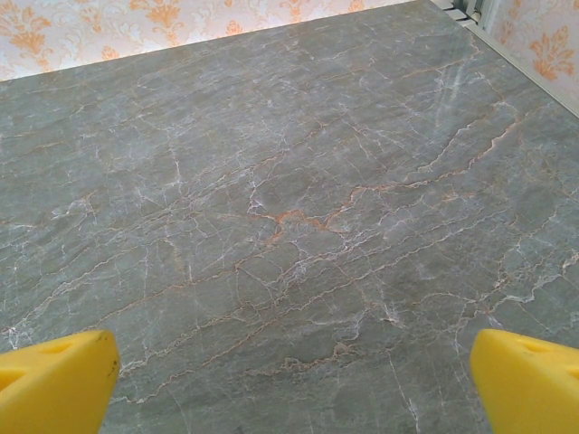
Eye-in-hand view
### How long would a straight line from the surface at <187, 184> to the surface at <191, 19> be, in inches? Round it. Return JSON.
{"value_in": 10}

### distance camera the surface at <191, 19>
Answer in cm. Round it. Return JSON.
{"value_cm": 38}

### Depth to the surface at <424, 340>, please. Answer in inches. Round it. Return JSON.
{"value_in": 6}

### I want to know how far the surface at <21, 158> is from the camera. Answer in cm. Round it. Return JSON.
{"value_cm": 28}

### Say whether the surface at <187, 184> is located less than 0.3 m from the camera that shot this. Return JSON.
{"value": true}

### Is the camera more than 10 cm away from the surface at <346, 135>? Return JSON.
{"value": true}

